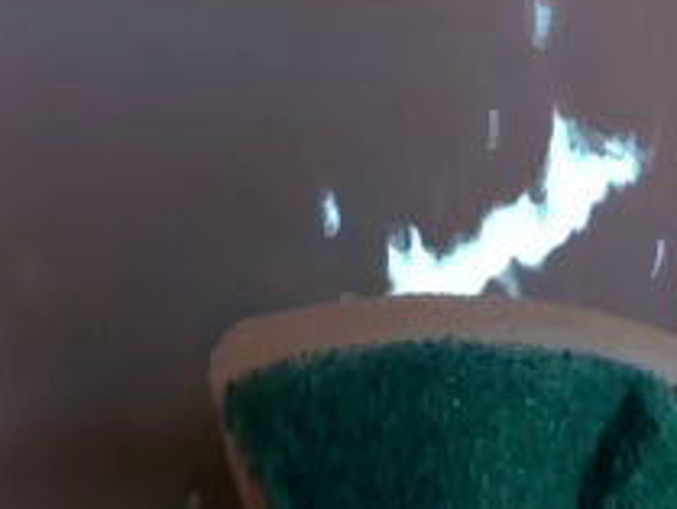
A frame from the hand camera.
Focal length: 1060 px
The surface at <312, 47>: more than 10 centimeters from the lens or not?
Yes.
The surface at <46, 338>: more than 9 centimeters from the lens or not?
Yes.
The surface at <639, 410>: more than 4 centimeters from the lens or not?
Yes.
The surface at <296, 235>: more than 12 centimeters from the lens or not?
Yes.
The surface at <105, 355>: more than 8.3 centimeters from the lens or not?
Yes.
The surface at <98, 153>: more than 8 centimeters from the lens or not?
Yes.
